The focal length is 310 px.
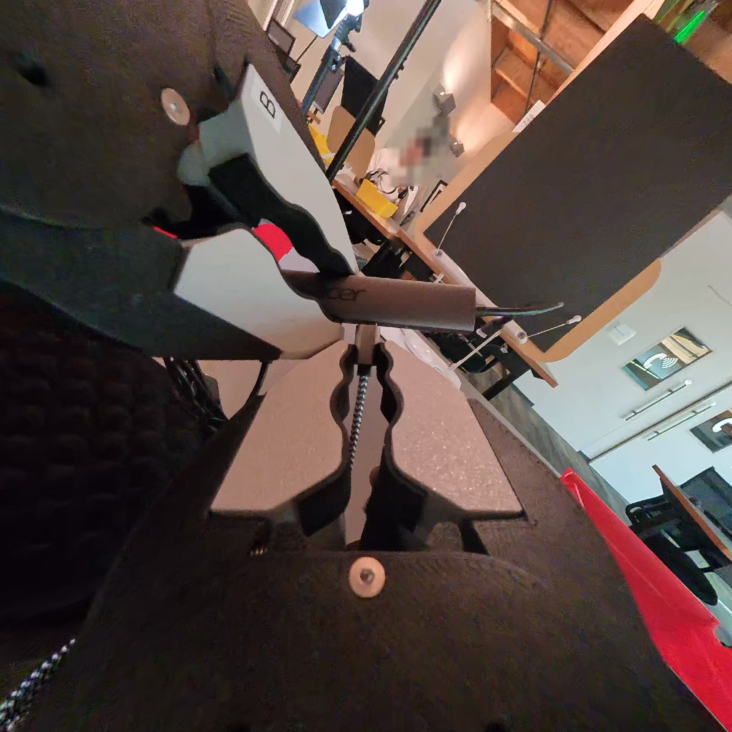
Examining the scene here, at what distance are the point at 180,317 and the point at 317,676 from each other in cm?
7.1

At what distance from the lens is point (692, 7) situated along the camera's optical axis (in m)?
2.24

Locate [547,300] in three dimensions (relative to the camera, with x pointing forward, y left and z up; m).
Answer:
(0.494, -0.292, 0.106)

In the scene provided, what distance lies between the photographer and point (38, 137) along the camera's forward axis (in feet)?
0.15

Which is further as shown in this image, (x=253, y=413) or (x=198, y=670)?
(x=253, y=413)

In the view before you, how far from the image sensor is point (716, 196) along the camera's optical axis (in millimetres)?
446

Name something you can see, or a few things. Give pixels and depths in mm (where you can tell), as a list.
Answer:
- hub (396,303): 134 mm
- plug (364,341): 133 mm
- black-and-white braided usb-c cable (358,412)

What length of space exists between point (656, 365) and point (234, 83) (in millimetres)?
5326

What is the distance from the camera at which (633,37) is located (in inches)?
18.07

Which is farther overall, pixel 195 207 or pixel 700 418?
pixel 700 418

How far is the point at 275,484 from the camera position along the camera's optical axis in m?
0.07

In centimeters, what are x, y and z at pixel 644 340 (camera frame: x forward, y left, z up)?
(387.6, -351.0, 32.0)

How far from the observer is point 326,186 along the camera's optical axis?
0.12m

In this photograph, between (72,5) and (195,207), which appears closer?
(72,5)

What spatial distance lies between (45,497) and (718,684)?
0.55m

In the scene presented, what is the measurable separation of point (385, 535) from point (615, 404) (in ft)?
17.04

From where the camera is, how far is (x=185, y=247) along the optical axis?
7.1 centimetres

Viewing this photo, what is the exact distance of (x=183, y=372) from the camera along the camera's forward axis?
0.618 ft
